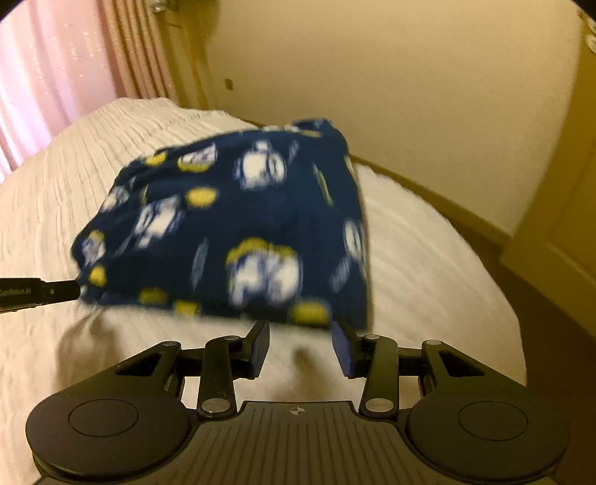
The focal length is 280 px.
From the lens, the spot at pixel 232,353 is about 9.0 cm away.
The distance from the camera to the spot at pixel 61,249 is 25.5 cm.
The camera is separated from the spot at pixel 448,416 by 4.9 cm.
